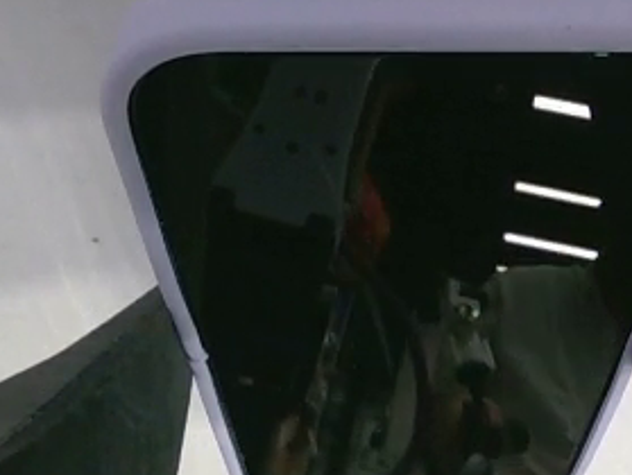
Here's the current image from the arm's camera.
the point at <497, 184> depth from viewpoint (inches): 4
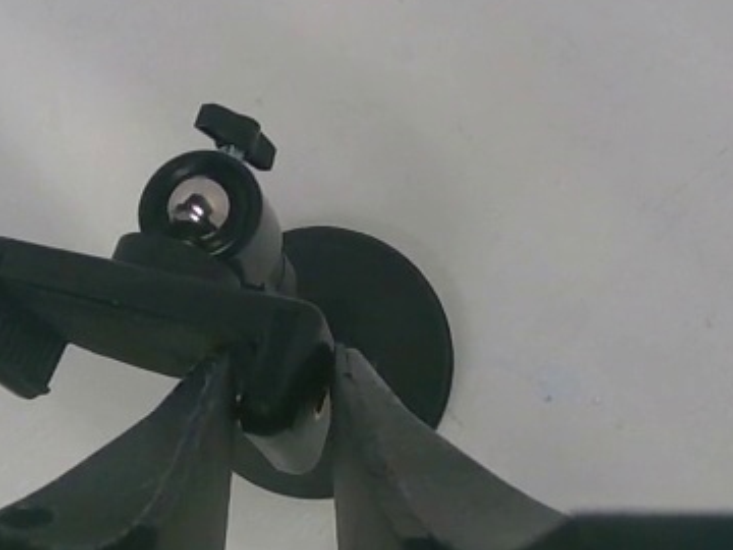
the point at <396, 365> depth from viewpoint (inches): 13
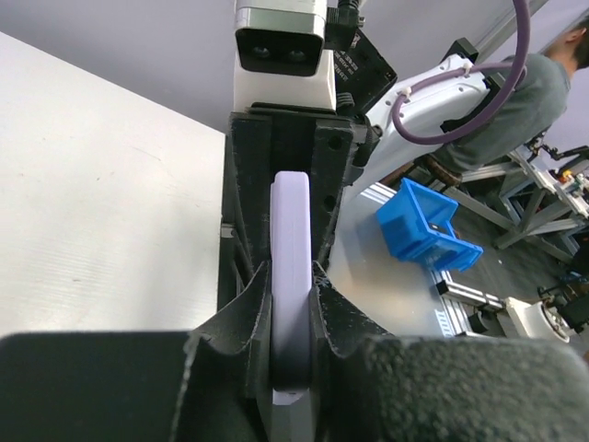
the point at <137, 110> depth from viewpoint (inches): 23
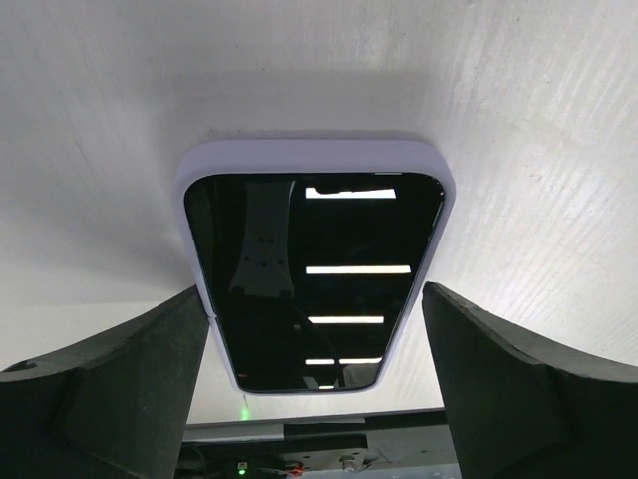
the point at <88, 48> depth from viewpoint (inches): 3
